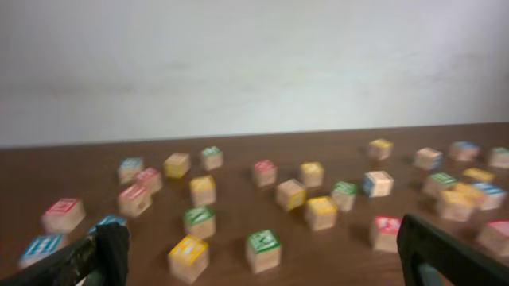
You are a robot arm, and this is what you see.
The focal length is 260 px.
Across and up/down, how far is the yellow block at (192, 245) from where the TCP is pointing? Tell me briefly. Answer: Approximately 0.070 m to the left and 0.161 m down.
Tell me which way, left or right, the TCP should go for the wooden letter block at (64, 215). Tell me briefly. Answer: Left, I think.
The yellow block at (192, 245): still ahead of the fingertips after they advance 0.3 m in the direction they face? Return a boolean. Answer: false
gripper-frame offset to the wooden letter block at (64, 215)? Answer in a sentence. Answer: In the end effector's own frame, reaching the wooden letter block at (64, 215) takes a move of 0.250 m to the left, 0.162 m down and 0.190 m forward.
